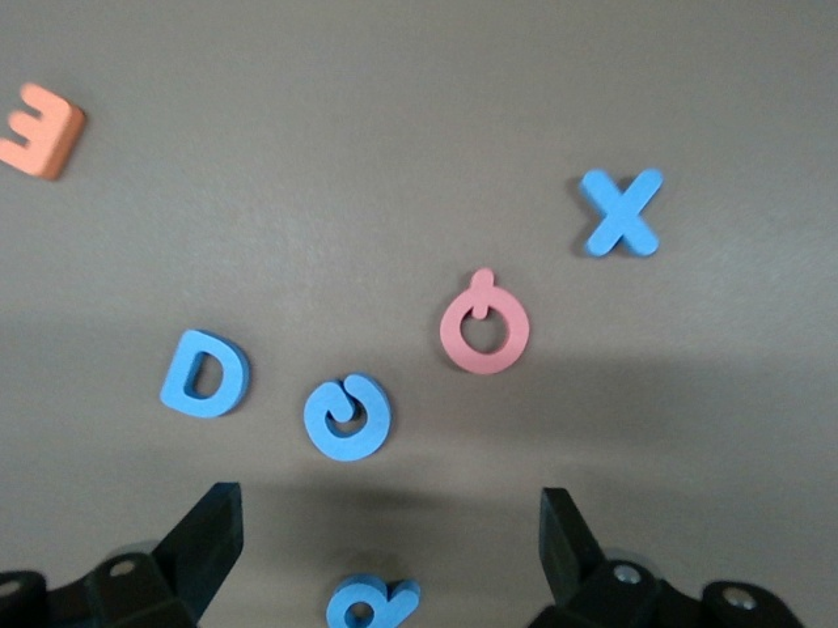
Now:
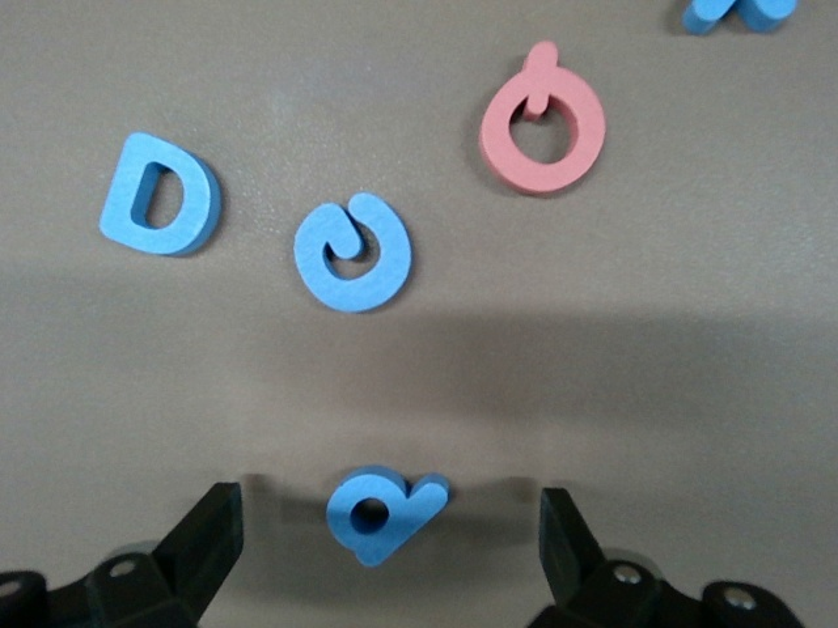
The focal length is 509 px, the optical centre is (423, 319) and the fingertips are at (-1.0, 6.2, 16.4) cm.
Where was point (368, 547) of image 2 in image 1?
out of view
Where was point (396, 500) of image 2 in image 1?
[379, 603]
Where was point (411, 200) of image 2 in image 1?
[391, 377]
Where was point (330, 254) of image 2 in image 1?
[330, 419]
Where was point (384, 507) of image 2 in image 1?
[370, 609]
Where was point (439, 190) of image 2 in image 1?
[411, 369]
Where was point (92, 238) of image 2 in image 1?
[153, 406]
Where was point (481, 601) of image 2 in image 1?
out of view
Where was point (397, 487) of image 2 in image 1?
[380, 592]
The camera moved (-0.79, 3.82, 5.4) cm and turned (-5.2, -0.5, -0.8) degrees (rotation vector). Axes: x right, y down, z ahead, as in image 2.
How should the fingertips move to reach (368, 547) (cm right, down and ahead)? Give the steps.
Same point in image 1: out of view, so can't triangulate
Estimated depth ~ 14.8 cm
Right of the camera = (x - centre x) * depth / focal length = (368 - 423) * 14.8 / 509 = -1.6 cm
Down from the camera = (y - centre y) * depth / focal length = (547 - 319) * 14.8 / 509 = 6.6 cm
Offset = (right, down, depth) - fingertips = (-1.6, 6.6, 14.8) - (-1.0, 6.2, 16.4) = (-0.6, 0.4, -1.6) cm
Between the fingers? yes
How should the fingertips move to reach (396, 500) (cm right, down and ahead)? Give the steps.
Same point in image 1: (379, 603)
Lens distortion: too large to triangulate
Estimated depth ~ 14.7 cm
Right of the camera = (x - centre x) * depth / focal length = (396 - 423) * 14.7 / 509 = -0.8 cm
Down from the camera = (y - centre y) * depth / focal length = (500 - 319) * 14.7 / 509 = 5.2 cm
Offset = (right, down, depth) - fingertips = (-0.8, 5.2, 14.7) - (-1.0, 6.2, 16.4) = (0.2, -1.0, -1.7) cm
Between the fingers? maybe
